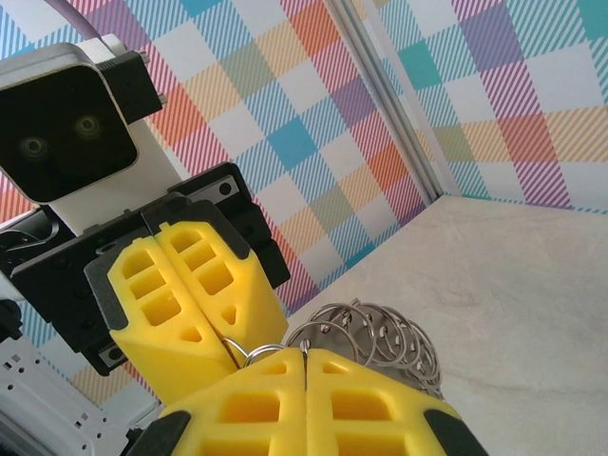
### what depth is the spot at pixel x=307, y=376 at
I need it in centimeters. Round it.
8 cm or so.

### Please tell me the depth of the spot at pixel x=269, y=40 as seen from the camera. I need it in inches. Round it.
I'd estimate 30 in.

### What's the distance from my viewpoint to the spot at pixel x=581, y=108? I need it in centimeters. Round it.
Maybe 52 cm.

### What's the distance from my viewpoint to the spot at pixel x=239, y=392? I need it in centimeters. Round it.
I'd estimate 7 cm.

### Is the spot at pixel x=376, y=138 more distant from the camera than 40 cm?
Yes

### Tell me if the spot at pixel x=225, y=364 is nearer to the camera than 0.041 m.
No

